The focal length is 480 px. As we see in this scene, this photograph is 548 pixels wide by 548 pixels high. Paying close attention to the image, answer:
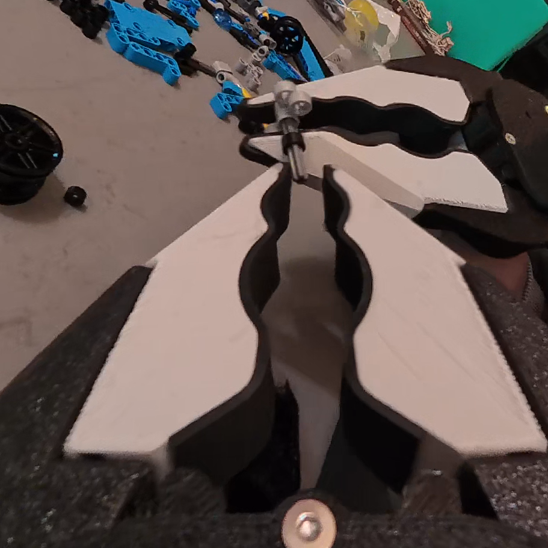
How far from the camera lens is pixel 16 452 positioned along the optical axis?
0.07 m

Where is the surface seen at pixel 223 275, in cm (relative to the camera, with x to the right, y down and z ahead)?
(-0.9, -0.1, 9.4)

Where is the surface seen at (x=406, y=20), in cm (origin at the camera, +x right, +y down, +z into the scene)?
(31.3, -59.8, 103.4)

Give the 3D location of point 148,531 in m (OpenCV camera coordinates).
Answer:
(-0.013, 0.026, 0.057)

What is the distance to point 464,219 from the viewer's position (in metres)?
0.17

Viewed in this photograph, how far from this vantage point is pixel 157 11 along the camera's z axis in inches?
12.49

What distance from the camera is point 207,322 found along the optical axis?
0.09m

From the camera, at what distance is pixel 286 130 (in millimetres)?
150

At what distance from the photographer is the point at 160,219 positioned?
0.23 metres

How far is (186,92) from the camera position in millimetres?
292

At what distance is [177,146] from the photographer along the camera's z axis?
0.26 m

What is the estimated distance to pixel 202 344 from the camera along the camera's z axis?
3.20 inches
